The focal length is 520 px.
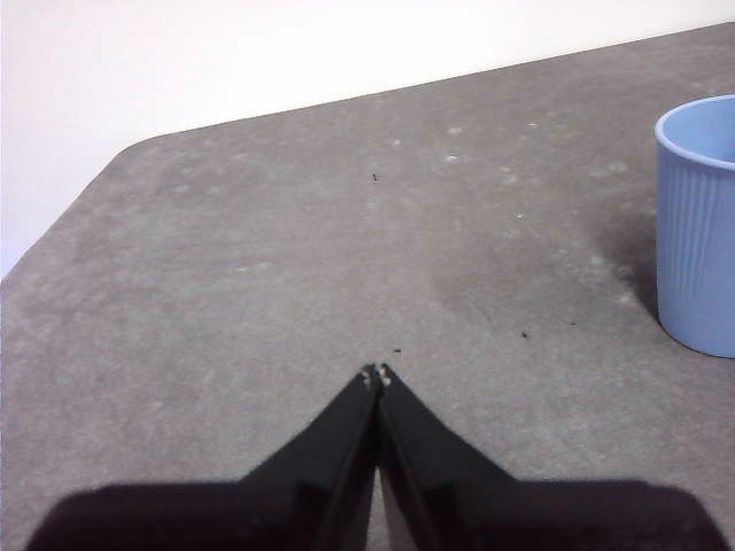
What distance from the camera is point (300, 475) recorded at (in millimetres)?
80

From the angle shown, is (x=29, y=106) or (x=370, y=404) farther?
(x=29, y=106)

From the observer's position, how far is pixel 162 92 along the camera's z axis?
2.309ft

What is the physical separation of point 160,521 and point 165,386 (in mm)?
285

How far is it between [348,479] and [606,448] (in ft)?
0.60

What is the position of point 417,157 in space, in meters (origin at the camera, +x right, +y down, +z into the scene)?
(0.042, -0.120, 0.526)

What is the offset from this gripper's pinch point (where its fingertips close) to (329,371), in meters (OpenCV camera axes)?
(-0.028, 0.025, 0.177)

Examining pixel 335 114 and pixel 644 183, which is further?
pixel 335 114

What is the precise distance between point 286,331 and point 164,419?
8.7 centimetres

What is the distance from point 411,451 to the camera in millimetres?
87

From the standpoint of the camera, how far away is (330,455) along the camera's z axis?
8.6 cm

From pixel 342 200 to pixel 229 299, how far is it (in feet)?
0.50

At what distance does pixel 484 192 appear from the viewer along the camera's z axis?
0.44 meters

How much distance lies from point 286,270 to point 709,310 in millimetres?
271

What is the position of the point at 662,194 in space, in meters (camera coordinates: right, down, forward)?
(0.132, -0.038, 0.242)

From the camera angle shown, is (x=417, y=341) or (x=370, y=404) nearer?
(x=370, y=404)

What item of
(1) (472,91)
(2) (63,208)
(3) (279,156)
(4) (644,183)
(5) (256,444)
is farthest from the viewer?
(2) (63,208)

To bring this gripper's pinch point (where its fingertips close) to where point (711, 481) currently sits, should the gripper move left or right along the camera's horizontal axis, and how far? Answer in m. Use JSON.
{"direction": "right", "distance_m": 0.134}

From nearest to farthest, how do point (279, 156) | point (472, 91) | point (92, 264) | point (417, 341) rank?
point (417, 341) < point (92, 264) < point (279, 156) < point (472, 91)

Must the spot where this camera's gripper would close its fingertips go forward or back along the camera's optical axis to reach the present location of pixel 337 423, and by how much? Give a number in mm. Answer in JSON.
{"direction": "back", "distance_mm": 25}

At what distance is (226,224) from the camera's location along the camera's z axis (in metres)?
0.48

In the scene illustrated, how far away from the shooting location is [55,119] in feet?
2.33

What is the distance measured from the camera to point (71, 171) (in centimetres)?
75.1

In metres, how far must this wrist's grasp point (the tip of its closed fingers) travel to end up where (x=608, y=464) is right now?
0.15

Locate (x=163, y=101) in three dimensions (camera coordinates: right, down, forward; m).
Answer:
(-0.288, -0.237, 0.710)

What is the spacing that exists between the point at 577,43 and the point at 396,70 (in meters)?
0.25

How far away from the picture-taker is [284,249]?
42.2cm
